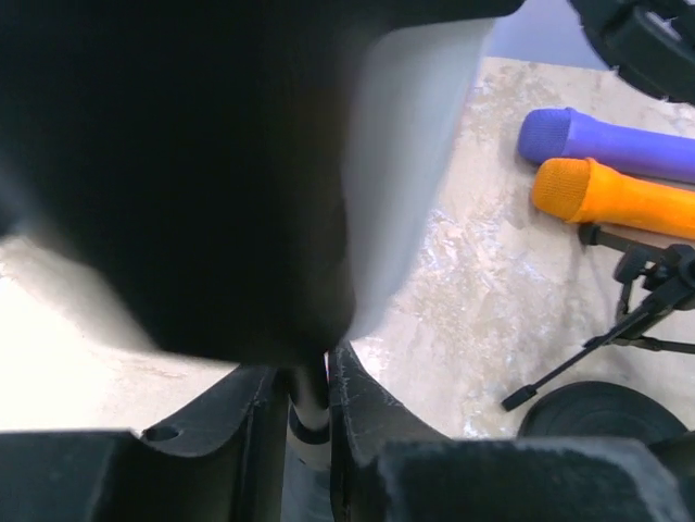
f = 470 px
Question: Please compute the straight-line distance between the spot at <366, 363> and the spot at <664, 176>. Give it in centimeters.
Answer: 28.8 cm

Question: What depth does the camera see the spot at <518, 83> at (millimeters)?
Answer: 465 mm

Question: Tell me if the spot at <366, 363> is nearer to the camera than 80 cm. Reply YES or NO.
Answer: YES

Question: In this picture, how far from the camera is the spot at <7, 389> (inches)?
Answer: 12.5 in

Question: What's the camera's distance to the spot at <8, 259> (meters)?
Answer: 0.372 m

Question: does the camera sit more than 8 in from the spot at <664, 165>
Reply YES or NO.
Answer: YES

